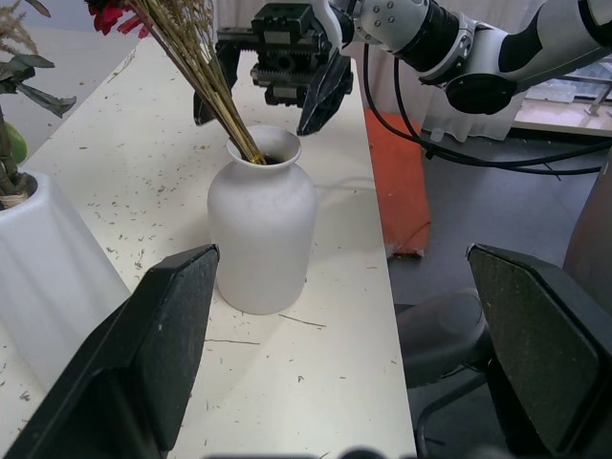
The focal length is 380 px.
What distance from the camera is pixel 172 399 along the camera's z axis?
71 millimetres

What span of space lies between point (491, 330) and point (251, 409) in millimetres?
200

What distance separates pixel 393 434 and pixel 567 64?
32.0 centimetres

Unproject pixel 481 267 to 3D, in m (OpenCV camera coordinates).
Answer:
(0.046, 0.009, 0.098)

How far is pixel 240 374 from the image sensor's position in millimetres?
265

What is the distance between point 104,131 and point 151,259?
0.231m

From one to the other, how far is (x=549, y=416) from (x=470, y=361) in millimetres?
418

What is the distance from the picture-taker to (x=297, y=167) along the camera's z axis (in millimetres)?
247

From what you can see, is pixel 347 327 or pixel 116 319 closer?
pixel 116 319

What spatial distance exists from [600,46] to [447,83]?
12.4 cm

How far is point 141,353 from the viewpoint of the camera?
0.060 meters

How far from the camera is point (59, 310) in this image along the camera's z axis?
20.3cm

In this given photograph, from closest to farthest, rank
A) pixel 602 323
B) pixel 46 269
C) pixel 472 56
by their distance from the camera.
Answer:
1. pixel 602 323
2. pixel 46 269
3. pixel 472 56

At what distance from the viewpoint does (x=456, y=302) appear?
1.528 feet

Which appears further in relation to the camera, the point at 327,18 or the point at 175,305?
the point at 327,18

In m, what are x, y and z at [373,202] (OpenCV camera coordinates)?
(0.071, -0.031, 0.402)

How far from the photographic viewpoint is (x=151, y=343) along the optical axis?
0.206 feet

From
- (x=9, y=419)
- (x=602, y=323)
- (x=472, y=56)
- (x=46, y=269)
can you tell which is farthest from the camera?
(x=472, y=56)

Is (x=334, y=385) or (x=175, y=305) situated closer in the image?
(x=175, y=305)

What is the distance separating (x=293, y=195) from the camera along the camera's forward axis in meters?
0.238

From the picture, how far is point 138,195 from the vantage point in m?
0.384

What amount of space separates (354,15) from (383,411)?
1.036ft

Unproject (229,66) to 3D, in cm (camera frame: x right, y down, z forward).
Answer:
(-5.9, -12.6, 28.4)
